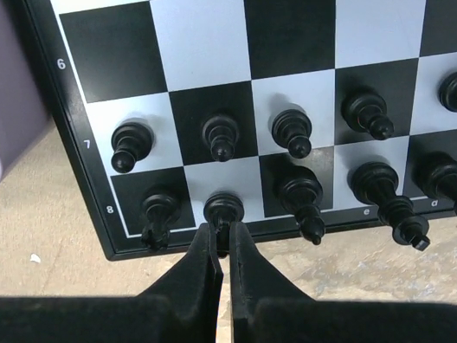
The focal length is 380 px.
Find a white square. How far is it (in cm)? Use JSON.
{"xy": [198, 18], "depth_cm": 12.9}
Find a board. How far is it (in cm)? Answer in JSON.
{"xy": [168, 50], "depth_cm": 13.4}
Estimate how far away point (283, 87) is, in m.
0.142
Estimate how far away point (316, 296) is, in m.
0.223
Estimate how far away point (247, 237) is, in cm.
12.2
